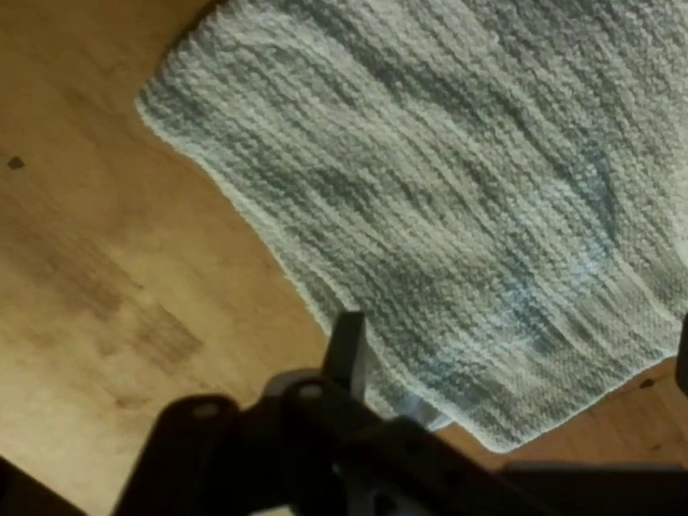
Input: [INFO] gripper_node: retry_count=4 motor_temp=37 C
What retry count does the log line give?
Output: The log line gives a retry count of 4.
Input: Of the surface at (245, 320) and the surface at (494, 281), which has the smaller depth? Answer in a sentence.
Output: The surface at (494, 281) sits closer.
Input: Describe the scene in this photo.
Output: A pale grey-white, streaky knitted cloth lies on a brown wooden surface. Dark gripper parts reach into view from the bottom, and the tip of one overlaps the edge of the cloth.
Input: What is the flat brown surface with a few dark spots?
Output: A wooden surface
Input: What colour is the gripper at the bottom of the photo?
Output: The gripper is black.
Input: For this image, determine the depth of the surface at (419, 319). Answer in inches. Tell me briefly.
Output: Roughly 8.8 inches.
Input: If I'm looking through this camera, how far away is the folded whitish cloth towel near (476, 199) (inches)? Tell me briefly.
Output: Maybe 7.8 inches.
